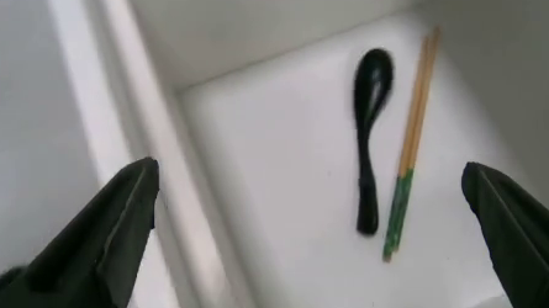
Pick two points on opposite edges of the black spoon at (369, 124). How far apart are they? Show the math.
Real size ≈ 17.0 cm
Opposite edges: (358, 231), (377, 48)
Size in pixels = √((377 - 358)² + (231 - 48)²) = 184 px
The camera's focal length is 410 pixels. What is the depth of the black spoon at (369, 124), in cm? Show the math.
Depth = focal length · real size / size in pixels = 410 · 17.0 / 184 = 37.9 cm
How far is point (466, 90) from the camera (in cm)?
39.0
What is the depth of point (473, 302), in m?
0.321
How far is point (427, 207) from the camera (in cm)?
35.1
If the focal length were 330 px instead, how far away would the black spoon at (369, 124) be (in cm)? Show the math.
Depth = focal length · real size / size in pixels = 330 · 17.0 / 184 = 30.5 cm
